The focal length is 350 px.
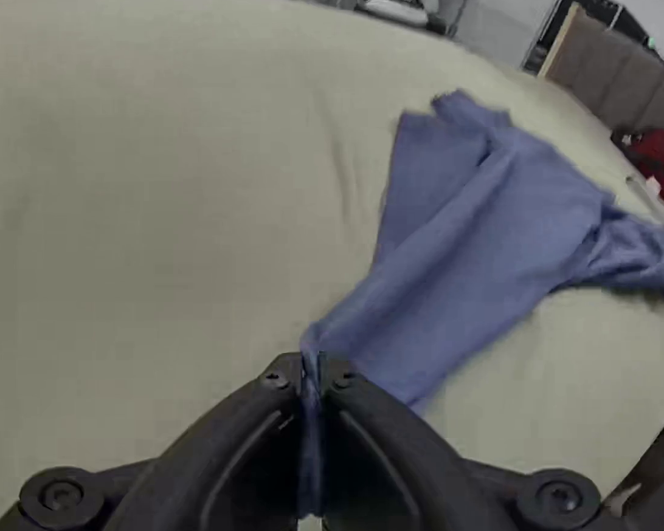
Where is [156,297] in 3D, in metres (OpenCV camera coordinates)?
(-0.092, 0.020, 0.169)

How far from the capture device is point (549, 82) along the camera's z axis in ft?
3.508

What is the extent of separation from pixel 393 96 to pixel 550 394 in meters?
0.403

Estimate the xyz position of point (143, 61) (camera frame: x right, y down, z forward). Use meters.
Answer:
(-0.228, -0.239, 0.322)

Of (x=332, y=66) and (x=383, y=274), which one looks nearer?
(x=383, y=274)

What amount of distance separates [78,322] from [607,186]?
77.3cm

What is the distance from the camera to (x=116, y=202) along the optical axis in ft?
0.641

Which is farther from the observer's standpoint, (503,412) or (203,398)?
(503,412)

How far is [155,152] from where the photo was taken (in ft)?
0.766

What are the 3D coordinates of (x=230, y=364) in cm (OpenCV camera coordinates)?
(-4.8, 5.0, 16.2)

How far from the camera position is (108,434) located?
0.399ft

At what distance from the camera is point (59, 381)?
0.125 m

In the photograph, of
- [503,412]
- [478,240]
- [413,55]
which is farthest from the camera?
[413,55]

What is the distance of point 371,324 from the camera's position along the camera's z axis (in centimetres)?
17.0

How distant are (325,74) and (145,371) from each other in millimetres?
419

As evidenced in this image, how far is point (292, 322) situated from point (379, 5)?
8.537 feet

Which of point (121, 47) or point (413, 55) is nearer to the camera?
point (121, 47)

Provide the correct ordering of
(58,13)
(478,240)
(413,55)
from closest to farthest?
1. (478,240)
2. (58,13)
3. (413,55)

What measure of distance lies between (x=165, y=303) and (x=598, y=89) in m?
1.439

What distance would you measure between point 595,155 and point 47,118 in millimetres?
975

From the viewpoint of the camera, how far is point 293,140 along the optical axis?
0.963 feet

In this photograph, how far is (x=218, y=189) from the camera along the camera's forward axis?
23.0cm

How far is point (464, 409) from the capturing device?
0.593 feet
